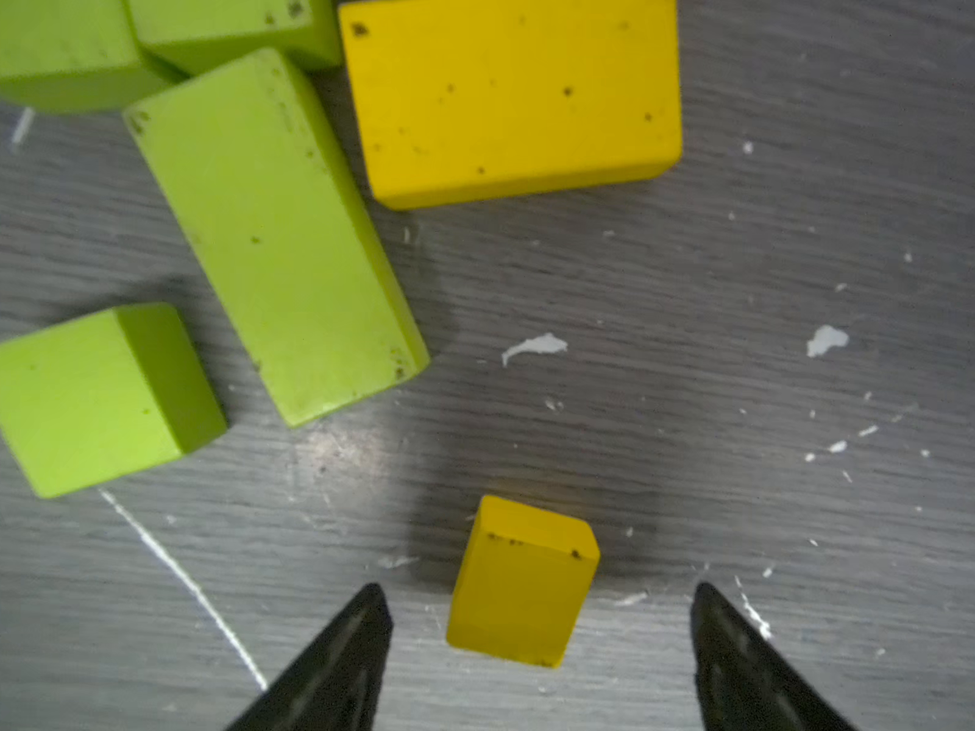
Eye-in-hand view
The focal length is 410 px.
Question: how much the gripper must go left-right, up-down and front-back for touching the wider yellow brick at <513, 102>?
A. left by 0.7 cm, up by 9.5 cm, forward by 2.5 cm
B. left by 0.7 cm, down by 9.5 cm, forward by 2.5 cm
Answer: A. left by 0.7 cm, up by 9.5 cm, forward by 2.5 cm

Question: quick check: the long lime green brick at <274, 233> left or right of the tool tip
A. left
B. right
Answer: A. left

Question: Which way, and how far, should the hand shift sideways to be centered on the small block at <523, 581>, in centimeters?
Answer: Left by 0.6 cm.

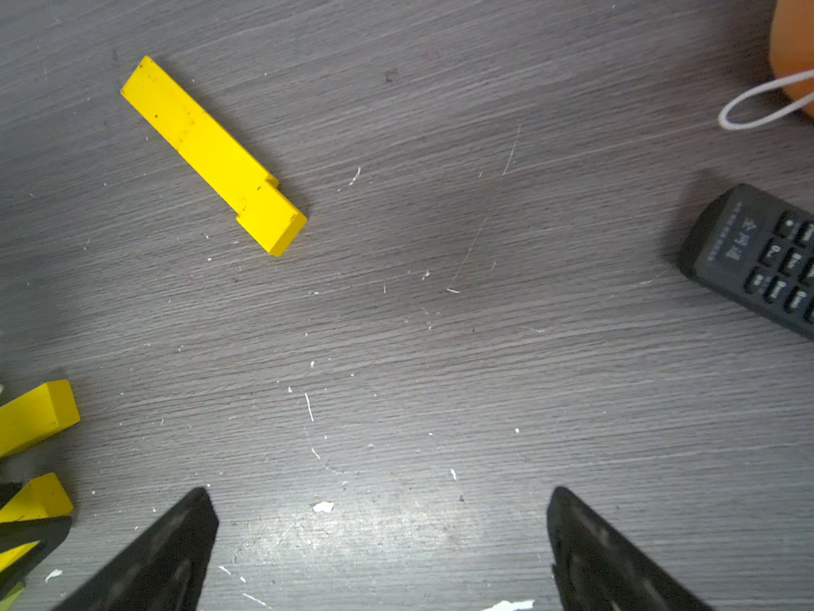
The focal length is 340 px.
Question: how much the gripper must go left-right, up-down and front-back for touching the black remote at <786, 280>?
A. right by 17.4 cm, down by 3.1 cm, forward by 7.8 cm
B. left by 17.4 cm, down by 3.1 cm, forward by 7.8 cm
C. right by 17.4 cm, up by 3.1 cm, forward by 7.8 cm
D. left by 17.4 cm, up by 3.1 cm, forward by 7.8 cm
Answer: C. right by 17.4 cm, up by 3.1 cm, forward by 7.8 cm

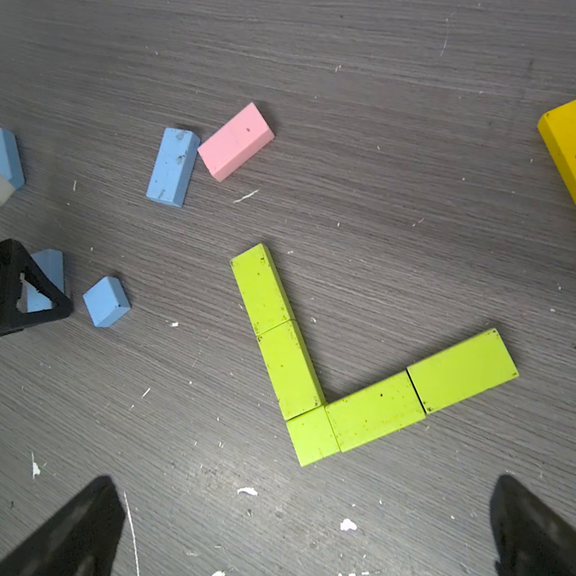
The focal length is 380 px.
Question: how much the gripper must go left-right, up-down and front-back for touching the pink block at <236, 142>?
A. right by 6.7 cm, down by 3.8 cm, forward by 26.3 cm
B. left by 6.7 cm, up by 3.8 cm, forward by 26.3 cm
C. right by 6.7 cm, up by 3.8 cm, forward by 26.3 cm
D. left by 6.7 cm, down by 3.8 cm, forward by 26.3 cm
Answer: B. left by 6.7 cm, up by 3.8 cm, forward by 26.3 cm

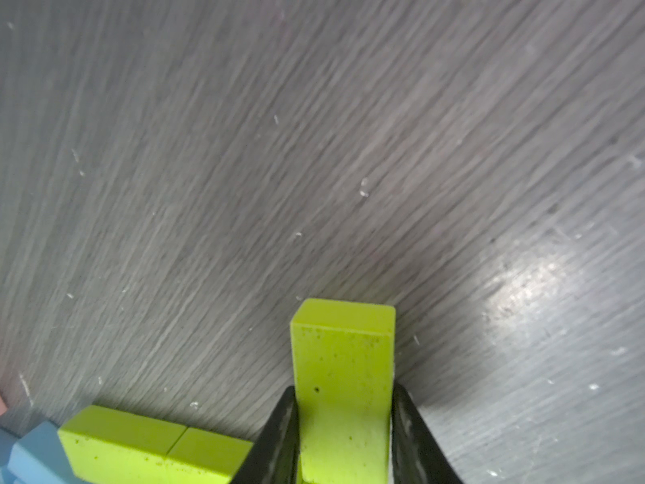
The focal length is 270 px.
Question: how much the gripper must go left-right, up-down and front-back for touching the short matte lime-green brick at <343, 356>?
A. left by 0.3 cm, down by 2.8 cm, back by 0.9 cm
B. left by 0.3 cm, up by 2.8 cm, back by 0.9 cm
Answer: B. left by 0.3 cm, up by 2.8 cm, back by 0.9 cm

